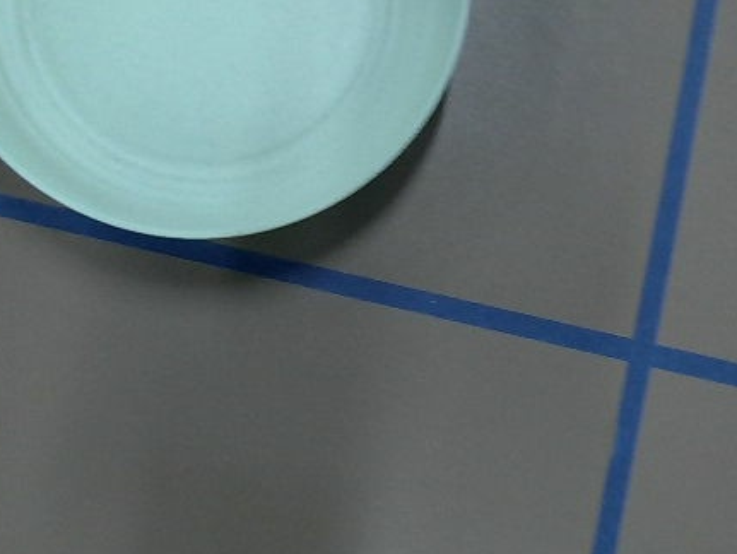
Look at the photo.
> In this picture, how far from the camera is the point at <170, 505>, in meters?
It's about 0.337 meters away.
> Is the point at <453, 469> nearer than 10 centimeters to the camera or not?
Nope.
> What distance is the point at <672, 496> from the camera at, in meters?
Close to 0.340 meters.
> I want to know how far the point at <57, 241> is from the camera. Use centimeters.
34.8 centimeters, roughly.
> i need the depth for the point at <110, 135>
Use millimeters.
344 millimeters from the camera.
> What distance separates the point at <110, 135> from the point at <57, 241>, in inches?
Just about 2.1 inches.
